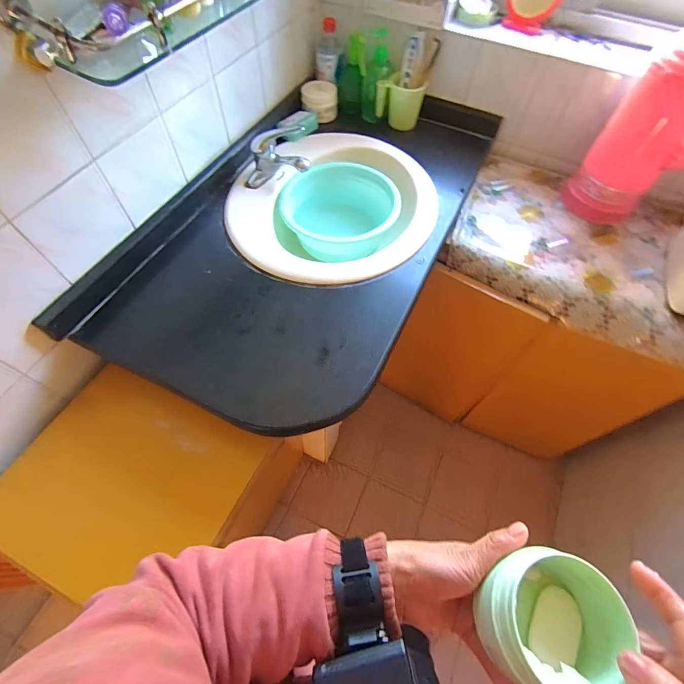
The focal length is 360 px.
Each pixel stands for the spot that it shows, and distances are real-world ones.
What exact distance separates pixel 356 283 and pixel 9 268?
523mm

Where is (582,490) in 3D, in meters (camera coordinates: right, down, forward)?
(0.685, 0.423, 1.025)

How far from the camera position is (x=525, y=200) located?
846 mm

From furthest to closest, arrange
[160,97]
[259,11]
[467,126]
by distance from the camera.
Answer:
[467,126] → [259,11] → [160,97]

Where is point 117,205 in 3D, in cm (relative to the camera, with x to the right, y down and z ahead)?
(-37.7, -22.9, 60.4)

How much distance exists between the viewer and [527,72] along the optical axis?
2.622 feet

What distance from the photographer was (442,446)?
1236 mm

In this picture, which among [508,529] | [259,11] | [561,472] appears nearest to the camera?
[508,529]

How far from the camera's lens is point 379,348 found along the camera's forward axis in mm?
614

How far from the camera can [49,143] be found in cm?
48.2

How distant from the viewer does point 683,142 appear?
641 millimetres

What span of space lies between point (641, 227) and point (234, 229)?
0.897m

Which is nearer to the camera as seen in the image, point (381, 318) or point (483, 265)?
point (381, 318)

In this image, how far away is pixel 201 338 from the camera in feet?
2.020

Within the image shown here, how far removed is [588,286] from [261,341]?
2.078ft

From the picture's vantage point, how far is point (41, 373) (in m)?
0.594

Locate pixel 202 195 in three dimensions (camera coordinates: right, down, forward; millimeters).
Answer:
(-291, -307, 754)

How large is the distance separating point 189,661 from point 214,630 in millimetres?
28

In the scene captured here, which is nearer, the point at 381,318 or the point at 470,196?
the point at 381,318

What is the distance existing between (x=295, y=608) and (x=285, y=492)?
0.905 metres

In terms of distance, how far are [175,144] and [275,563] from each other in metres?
0.705

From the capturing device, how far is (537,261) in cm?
74.7

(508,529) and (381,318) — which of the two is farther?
(381,318)
